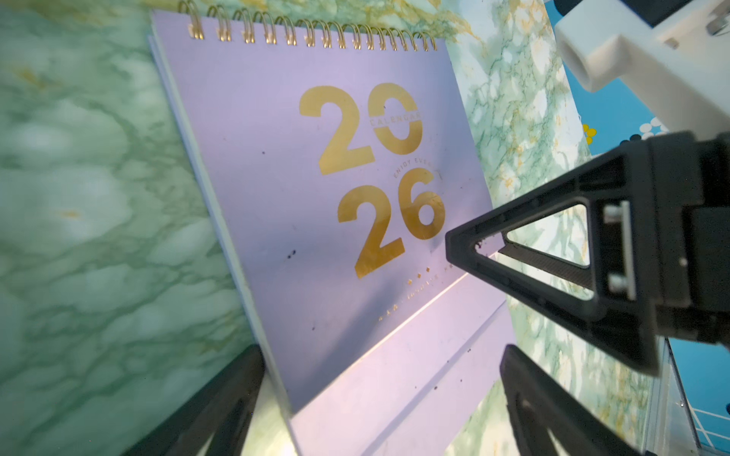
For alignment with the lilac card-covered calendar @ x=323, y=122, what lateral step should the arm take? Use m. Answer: 0.023 meters to the left
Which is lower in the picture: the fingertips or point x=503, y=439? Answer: point x=503, y=439
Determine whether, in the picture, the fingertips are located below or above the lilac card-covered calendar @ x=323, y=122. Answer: below
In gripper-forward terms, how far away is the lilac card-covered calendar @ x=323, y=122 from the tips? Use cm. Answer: 5.3 centimeters
